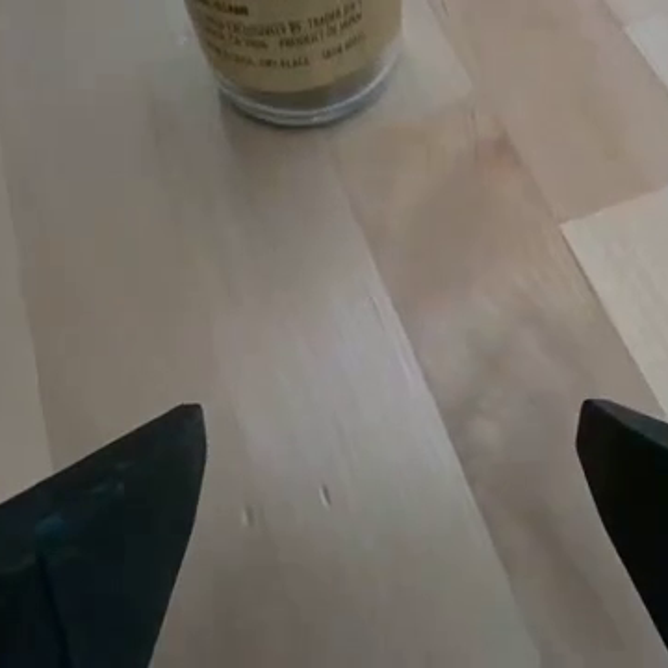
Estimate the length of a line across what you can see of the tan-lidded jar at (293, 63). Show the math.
Physical size ≈ 5.1 cm
Edges: (210, 63), (392, 63)
Size in pixels = 392 - 210 = 182 px
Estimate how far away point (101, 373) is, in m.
0.156
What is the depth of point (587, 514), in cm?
13.3
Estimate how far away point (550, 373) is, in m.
0.145
